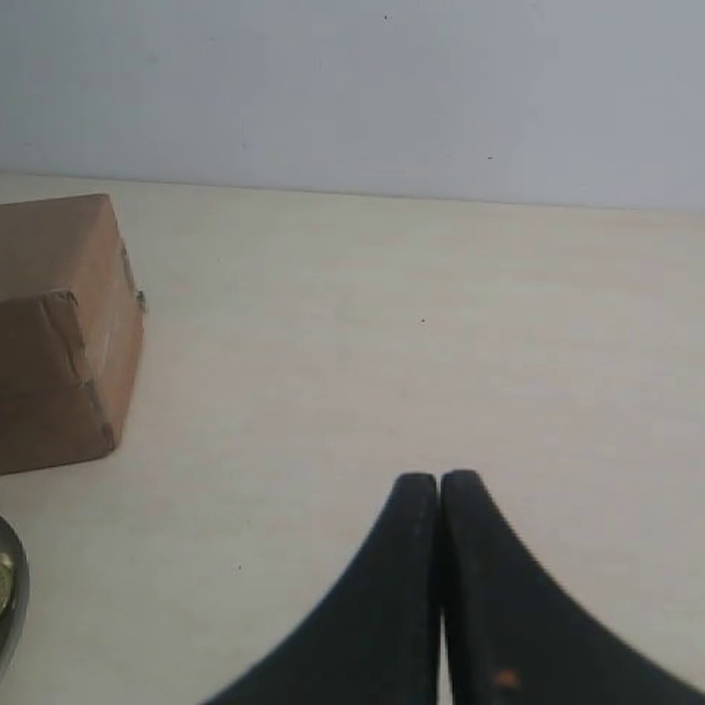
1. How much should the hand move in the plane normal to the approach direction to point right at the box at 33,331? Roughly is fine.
Left 190 mm, down 53 mm.
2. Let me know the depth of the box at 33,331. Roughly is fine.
354 mm.
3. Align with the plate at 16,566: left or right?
Left.
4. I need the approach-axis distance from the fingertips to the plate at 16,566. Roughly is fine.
169 mm.
